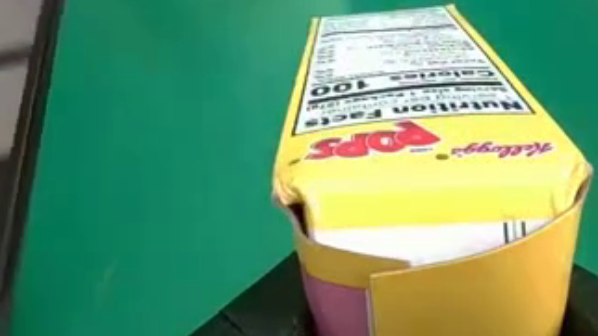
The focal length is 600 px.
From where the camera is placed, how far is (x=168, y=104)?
0.415m

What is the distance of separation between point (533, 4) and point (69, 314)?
1.118 ft

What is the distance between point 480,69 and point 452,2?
0.320 meters

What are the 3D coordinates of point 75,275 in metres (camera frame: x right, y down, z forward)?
(-0.129, 0.063, 0.371)

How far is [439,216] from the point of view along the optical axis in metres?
0.069

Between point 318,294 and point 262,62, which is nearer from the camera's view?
point 318,294

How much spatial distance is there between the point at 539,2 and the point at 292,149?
1.164 feet

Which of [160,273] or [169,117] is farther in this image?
[169,117]

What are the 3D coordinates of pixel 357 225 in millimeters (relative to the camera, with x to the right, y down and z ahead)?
(7, 7, 70)

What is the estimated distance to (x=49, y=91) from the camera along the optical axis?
1.467 feet

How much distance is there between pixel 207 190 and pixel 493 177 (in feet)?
1.040

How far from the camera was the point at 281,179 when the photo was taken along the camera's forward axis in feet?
0.249

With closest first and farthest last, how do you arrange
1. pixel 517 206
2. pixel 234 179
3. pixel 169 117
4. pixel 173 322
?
pixel 517 206 → pixel 173 322 → pixel 234 179 → pixel 169 117

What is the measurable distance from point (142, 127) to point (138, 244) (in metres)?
0.083

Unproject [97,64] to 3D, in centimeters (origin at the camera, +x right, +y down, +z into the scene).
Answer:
(-14.1, -7.4, 44.9)

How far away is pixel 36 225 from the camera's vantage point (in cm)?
39.4

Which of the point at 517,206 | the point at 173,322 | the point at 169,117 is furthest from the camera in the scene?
the point at 169,117

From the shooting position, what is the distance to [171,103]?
414 millimetres

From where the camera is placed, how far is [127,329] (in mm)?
346

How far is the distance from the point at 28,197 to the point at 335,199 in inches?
14.83

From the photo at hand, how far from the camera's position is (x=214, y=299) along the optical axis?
0.341 m

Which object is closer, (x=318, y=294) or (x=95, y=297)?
(x=318, y=294)

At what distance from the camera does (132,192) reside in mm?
388
